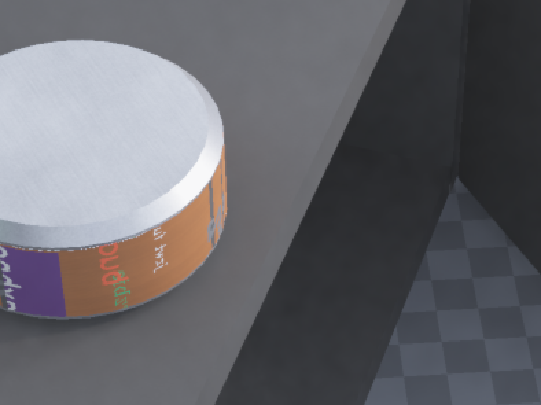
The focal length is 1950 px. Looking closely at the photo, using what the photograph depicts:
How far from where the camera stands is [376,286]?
2.518ft

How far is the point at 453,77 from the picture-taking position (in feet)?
2.572

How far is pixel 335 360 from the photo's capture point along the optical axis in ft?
2.426

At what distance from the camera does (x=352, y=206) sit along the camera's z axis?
2.627 feet

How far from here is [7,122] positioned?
53.6 centimetres

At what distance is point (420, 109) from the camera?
80.1cm

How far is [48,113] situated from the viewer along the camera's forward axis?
0.539 meters

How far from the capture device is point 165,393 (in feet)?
1.675
